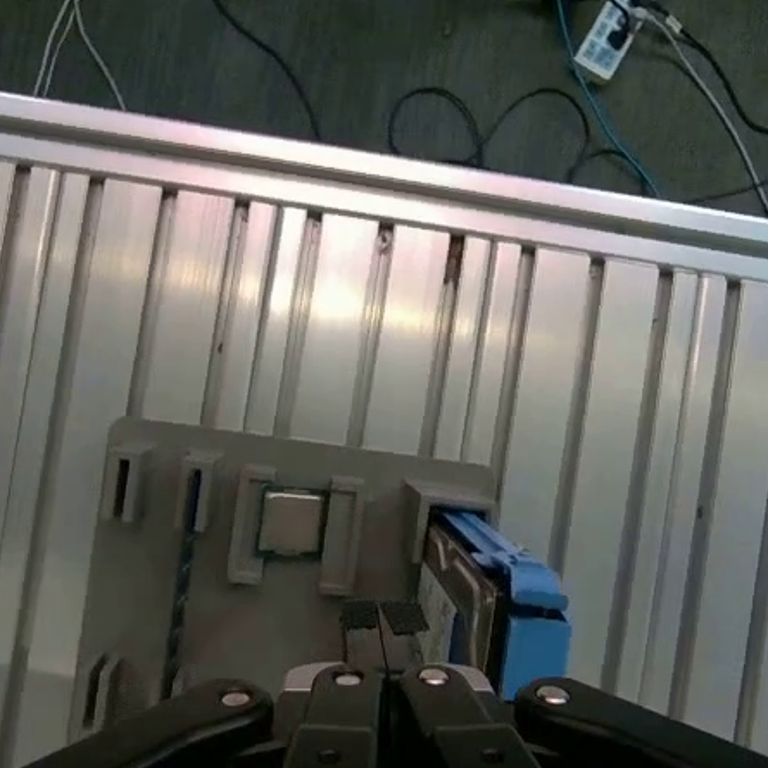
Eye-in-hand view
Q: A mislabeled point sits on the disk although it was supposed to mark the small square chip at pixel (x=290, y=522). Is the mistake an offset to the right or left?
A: Right.
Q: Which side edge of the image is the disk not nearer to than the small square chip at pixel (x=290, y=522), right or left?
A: Left.
